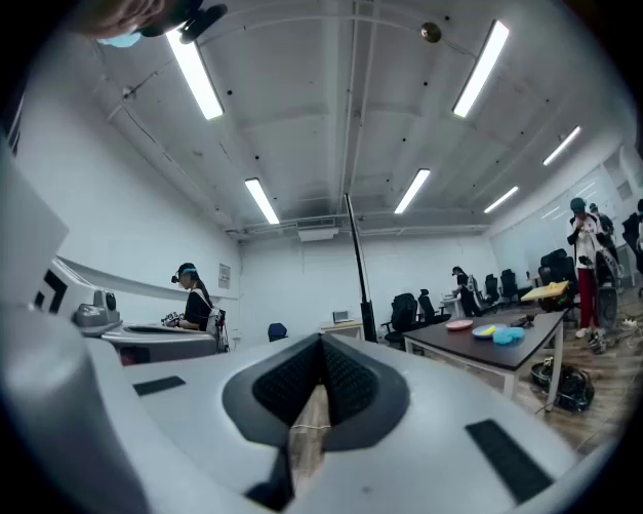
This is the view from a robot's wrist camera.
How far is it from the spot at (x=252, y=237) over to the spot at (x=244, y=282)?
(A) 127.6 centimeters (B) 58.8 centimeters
A
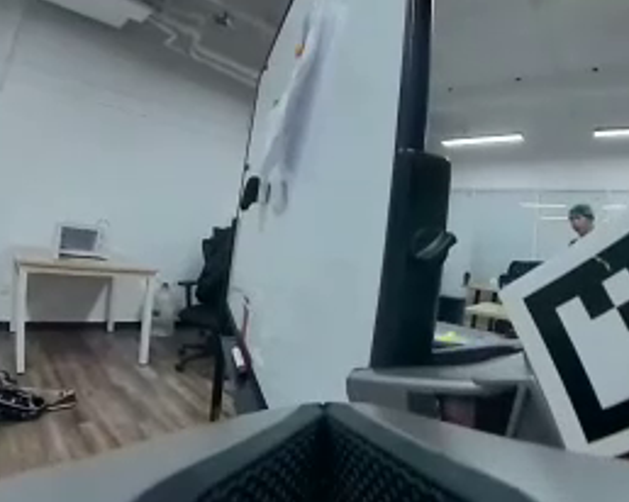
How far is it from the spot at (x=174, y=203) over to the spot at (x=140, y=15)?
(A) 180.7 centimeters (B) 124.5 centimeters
A
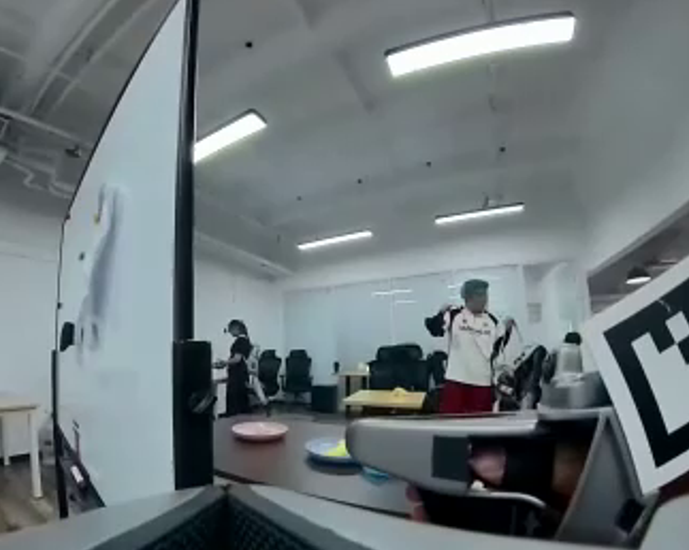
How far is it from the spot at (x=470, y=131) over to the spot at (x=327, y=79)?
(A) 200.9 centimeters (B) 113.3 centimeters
A
